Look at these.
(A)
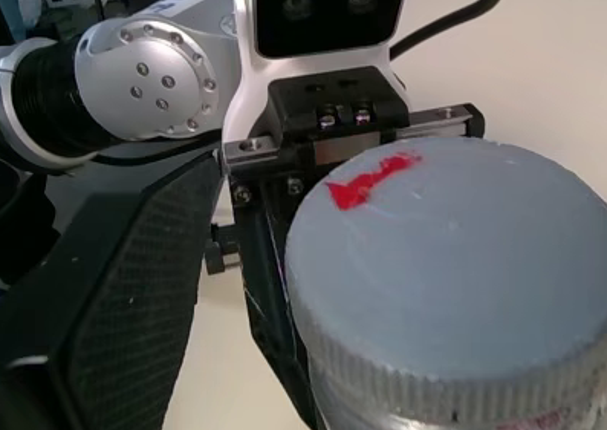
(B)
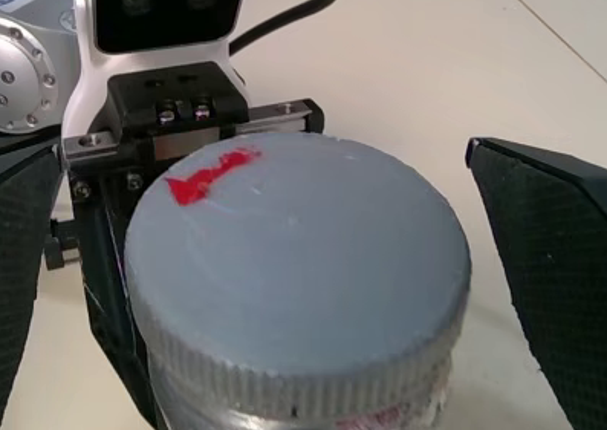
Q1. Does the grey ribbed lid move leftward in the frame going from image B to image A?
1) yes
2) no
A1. 2

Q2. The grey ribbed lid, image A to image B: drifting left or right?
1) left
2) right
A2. 1

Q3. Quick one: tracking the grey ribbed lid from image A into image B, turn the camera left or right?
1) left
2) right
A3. 1

